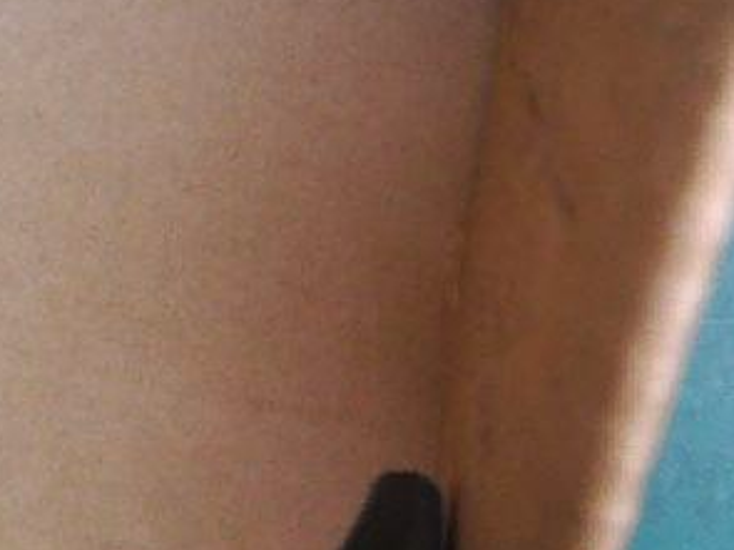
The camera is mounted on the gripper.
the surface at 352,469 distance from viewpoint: 173mm
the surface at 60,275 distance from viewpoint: 170mm
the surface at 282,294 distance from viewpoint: 168mm
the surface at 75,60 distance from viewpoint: 160mm
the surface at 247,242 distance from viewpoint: 166mm
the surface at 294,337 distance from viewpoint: 169mm
